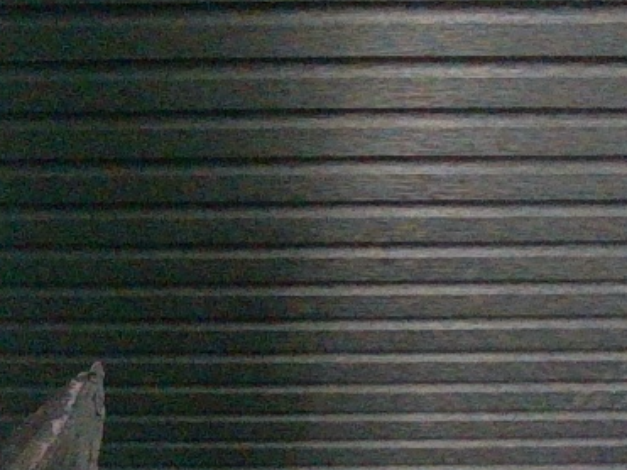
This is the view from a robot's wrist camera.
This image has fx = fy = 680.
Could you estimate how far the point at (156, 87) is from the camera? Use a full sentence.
The point at (156, 87) has a depth from the camera of 28.8 cm.
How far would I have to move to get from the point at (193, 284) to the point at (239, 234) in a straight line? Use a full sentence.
The Euclidean distance from the point at (193, 284) to the point at (239, 234) measures 3.9 cm.
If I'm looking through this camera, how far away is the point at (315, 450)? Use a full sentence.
Looking through the camera, the point at (315, 450) is about 40.4 cm away.
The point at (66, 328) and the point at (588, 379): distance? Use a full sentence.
The point at (66, 328) and the point at (588, 379) sit about 28.5 cm from each other.
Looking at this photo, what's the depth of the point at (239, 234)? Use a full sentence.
The point at (239, 234) is at a depth of 32.7 cm.
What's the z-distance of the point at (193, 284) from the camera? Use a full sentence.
From the lens, the point at (193, 284) is about 34.4 cm away.
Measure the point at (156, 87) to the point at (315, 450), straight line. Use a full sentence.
The Euclidean distance from the point at (156, 87) to the point at (315, 450) measures 23.4 cm.
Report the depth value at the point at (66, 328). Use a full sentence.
The distance from the camera to the point at (66, 328) is 35.5 cm.
